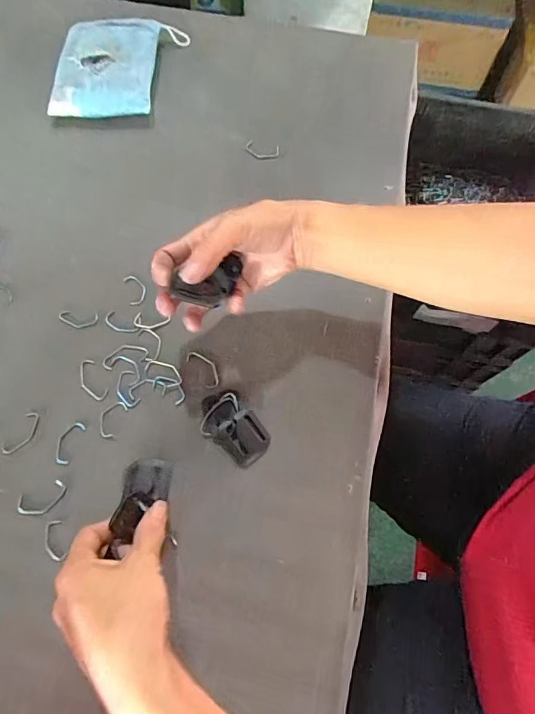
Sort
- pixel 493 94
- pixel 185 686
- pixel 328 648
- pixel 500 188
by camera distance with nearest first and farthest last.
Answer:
pixel 185 686 → pixel 328 648 → pixel 500 188 → pixel 493 94

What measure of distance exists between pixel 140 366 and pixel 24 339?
0.115 meters

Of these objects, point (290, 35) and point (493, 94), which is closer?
point (290, 35)

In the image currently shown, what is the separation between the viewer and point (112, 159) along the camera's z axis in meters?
0.508

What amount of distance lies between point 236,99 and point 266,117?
0.173ft

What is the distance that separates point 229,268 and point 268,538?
21.6 cm

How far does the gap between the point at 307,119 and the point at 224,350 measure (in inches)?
13.67

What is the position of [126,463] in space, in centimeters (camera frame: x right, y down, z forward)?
(-11.4, 8.7, 35.6)

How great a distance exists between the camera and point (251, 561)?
33.5 centimetres

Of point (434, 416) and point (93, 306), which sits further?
point (434, 416)

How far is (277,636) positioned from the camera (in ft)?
1.042

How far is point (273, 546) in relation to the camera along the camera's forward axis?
1.117ft

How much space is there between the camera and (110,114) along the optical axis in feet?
1.695

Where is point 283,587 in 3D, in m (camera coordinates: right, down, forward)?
(0.012, 0.174, 0.331)

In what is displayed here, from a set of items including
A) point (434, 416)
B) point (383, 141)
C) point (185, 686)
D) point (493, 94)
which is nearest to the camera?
point (185, 686)

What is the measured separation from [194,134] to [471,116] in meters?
0.427

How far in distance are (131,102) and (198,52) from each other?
0.147 meters

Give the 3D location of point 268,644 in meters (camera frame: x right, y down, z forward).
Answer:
(0.001, 0.206, 0.315)

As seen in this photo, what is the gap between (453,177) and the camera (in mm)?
724

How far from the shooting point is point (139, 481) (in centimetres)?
34.9

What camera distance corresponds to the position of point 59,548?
1.087ft

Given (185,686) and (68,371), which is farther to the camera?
(68,371)

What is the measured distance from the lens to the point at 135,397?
1.255 feet
